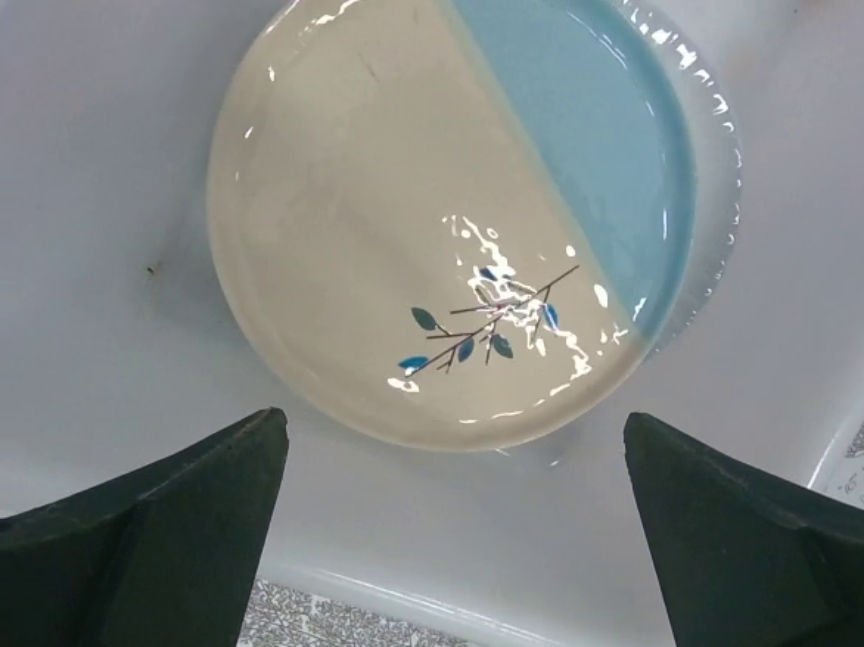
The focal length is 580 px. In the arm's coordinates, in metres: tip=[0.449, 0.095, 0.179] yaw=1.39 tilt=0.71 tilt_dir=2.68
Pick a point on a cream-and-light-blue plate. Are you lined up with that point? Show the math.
Cream-and-light-blue plate: pixel (474, 195)
Where the gripper would land if lowered straight down: (400, 349)
Gap right in the image: about 0.032 m
Gap up in the image: about 0.066 m
Image right, in the arm's axes = (cos(yaw), sin(yaw)) = (cos(1.39), sin(1.39)) = (0.180, 0.984)
Image up, in the arm's axes = (-sin(yaw), cos(yaw)) = (-0.984, 0.180)
Move = gap right * image right + gap up * image up = 0.032 * (0.180, 0.984) + 0.066 * (-0.984, 0.180) = (-0.059, 0.043) m
New position = tip + move = (0.449, 0.095) + (-0.059, 0.043) = (0.390, 0.138) m
Length of the move = sqrt((-0.059)^2 + 0.043^2) = 0.073 m
Lined up (within 0.02 m)? 0.073 >= 0.02, so no
